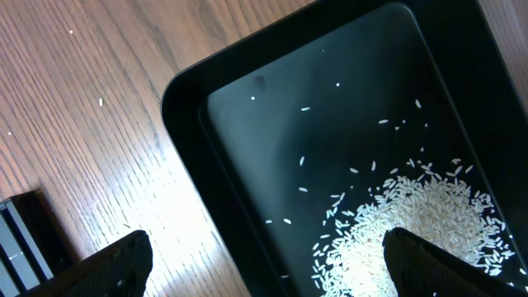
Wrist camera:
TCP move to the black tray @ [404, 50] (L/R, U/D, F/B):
right 9.5 cm, up 5.3 cm and forward 12.2 cm
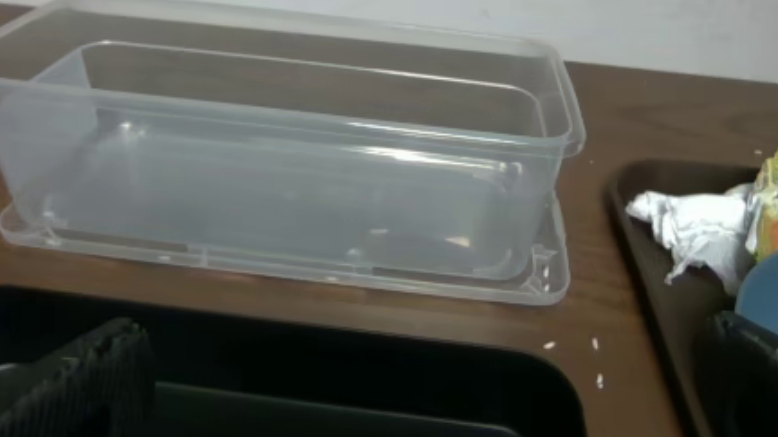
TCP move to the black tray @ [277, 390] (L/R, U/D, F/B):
left 6.3 cm, down 14.3 cm and forward 11.4 cm
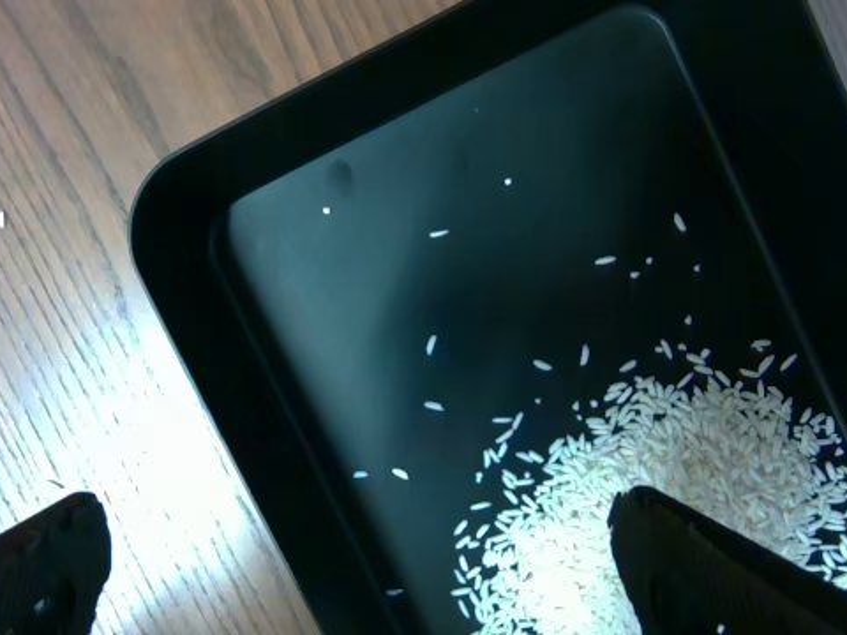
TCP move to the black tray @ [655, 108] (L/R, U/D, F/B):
right 9.6 cm, up 5.3 cm and forward 12.2 cm
